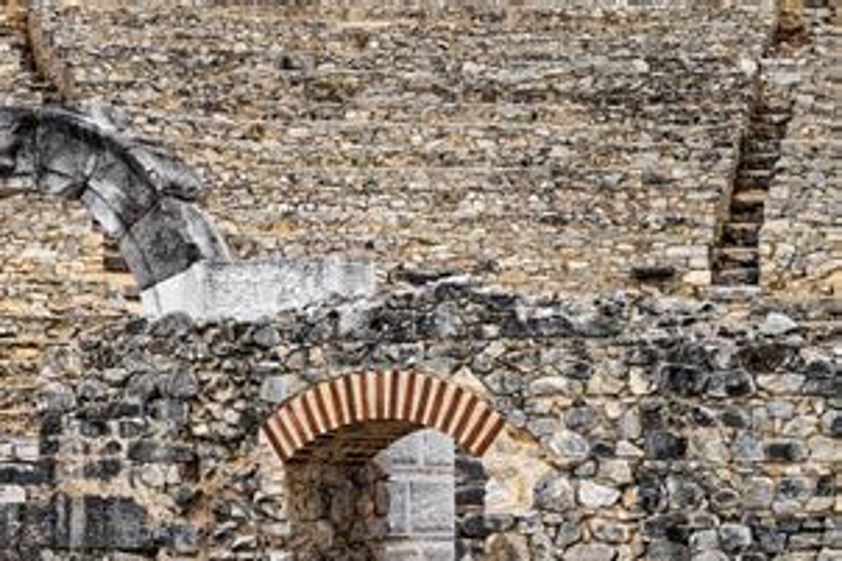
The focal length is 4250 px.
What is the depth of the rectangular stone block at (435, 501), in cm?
2337.5
